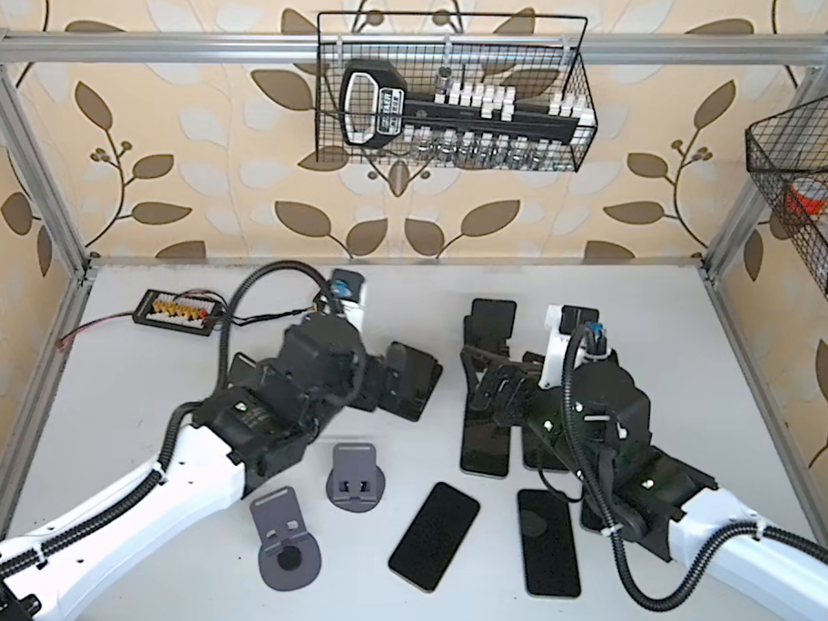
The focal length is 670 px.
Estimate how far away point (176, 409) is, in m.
0.555
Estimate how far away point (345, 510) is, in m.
0.925
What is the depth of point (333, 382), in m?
0.596
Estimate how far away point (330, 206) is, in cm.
117.8
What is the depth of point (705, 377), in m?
1.069
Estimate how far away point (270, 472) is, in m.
0.554
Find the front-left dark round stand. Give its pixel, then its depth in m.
(290, 556), 0.877 m
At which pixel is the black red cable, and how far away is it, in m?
(123, 314), 1.144 m
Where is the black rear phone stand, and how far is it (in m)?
(487, 328), 1.043 m
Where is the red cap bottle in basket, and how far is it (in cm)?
(812, 196), 89.6 cm
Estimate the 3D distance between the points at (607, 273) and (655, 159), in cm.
21.9
